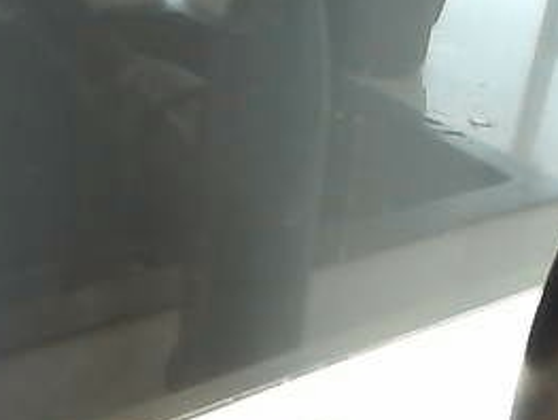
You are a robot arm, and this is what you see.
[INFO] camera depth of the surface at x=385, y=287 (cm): 26.5
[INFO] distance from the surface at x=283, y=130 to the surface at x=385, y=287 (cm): 6.7
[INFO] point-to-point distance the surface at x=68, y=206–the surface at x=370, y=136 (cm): 7.9
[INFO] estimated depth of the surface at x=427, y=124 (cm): 24.9
